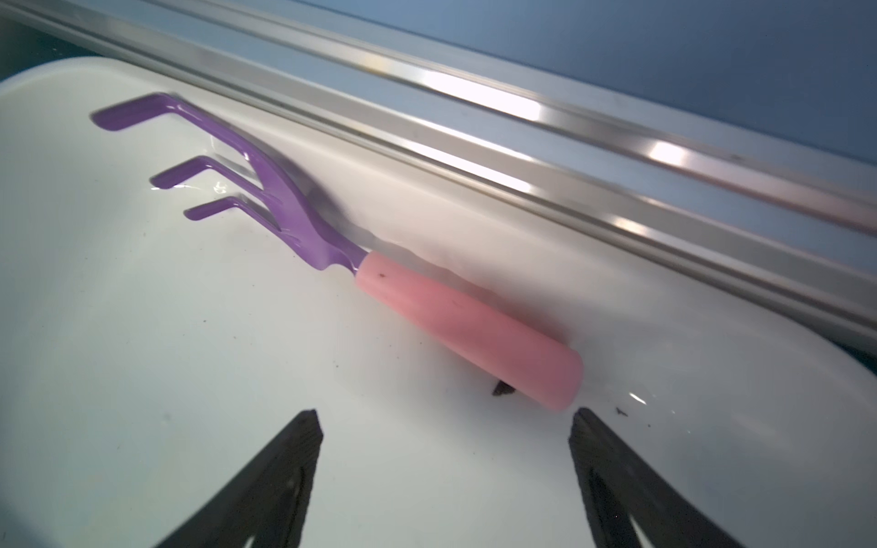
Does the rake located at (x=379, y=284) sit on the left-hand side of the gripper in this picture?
yes

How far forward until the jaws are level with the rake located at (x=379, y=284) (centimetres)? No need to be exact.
6 centimetres

